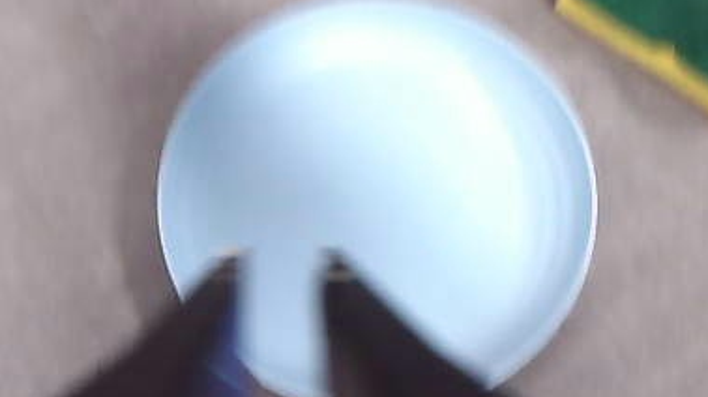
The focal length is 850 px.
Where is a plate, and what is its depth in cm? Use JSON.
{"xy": [379, 191], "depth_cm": 41.4}
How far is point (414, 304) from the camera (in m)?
0.39
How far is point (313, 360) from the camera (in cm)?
38.0
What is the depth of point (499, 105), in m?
0.42
